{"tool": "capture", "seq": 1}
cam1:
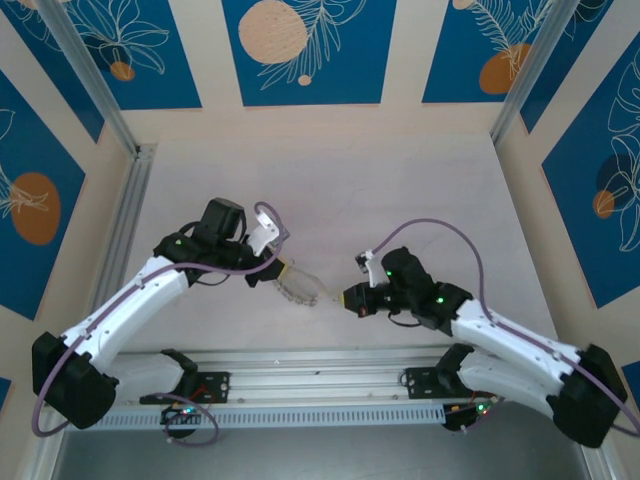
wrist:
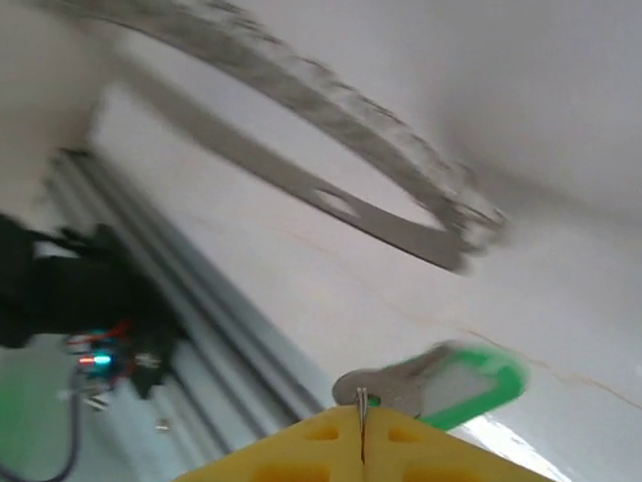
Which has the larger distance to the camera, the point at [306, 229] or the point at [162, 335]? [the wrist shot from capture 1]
the point at [162, 335]
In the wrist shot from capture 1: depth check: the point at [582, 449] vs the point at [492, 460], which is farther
the point at [582, 449]
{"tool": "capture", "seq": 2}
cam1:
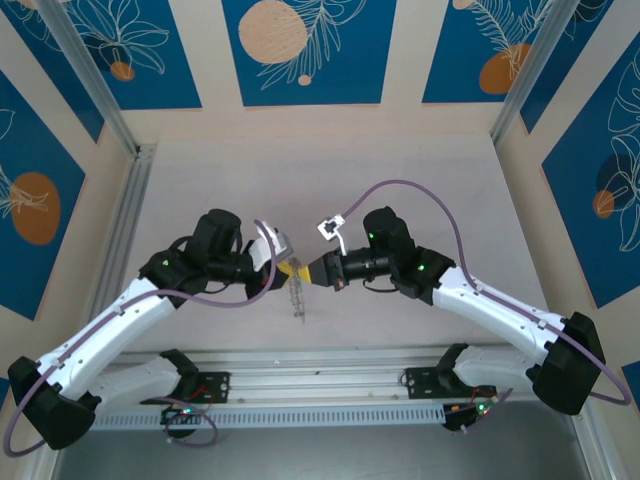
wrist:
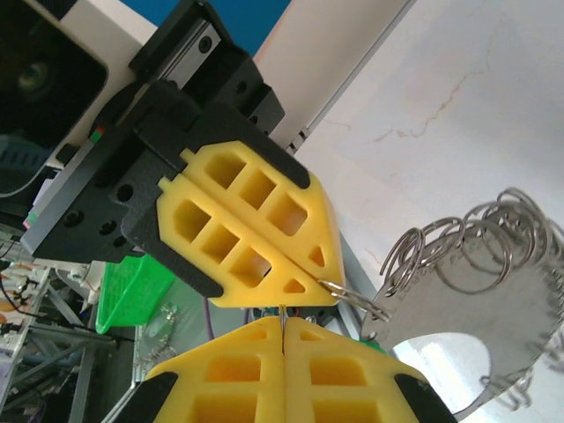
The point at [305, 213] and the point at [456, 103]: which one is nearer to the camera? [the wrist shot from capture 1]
the point at [456, 103]
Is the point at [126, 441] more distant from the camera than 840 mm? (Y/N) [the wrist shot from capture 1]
N
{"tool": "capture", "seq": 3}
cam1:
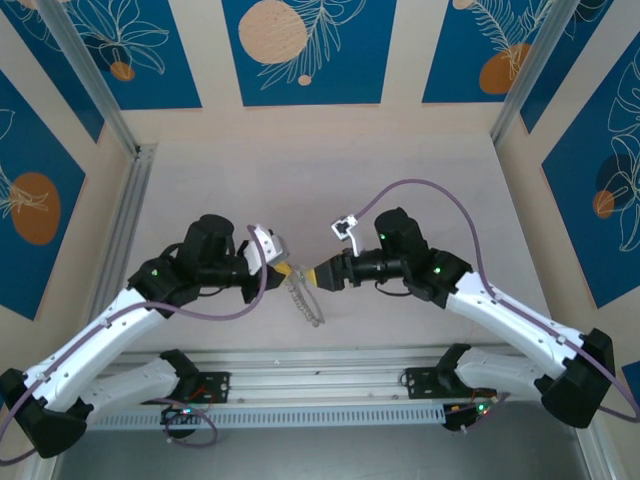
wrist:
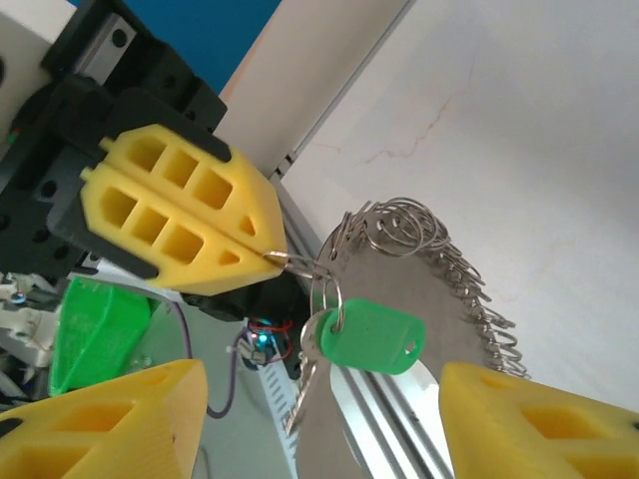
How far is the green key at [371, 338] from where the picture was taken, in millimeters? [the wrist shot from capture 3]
135 mm
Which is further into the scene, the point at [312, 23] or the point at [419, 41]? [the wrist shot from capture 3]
the point at [312, 23]
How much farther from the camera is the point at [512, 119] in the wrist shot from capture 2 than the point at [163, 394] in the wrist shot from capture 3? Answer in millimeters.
260 mm
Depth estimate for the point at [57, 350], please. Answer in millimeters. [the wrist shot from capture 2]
3528 mm
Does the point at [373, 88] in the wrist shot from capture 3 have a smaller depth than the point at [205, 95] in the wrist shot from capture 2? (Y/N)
N
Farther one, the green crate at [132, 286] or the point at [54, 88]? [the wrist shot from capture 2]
the green crate at [132, 286]
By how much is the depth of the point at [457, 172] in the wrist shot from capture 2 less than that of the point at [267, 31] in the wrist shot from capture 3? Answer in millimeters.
253 mm
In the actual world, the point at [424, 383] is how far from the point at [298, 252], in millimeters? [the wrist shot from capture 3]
259 mm
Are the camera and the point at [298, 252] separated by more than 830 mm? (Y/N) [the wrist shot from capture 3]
N
